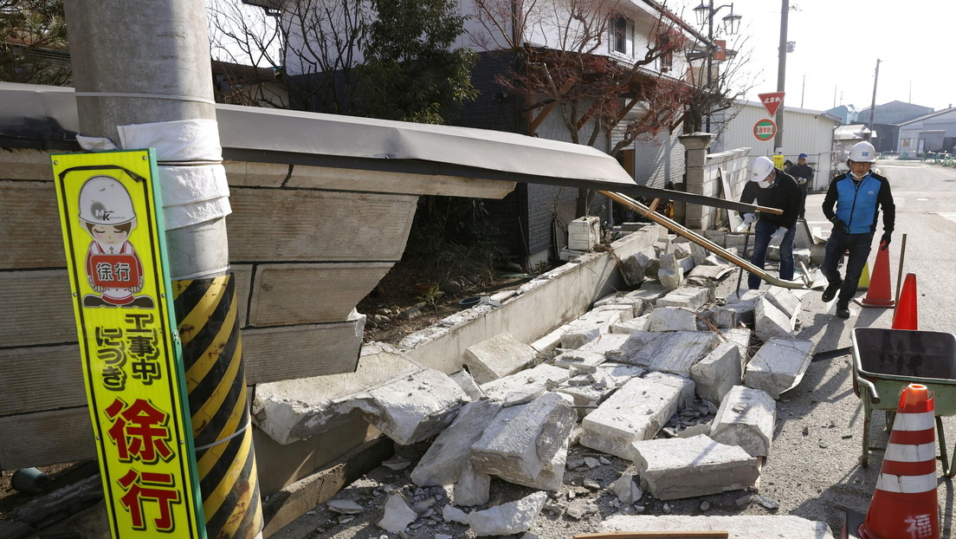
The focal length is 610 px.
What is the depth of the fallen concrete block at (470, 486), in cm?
398.2
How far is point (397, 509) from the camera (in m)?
3.867
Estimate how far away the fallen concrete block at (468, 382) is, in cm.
519.1
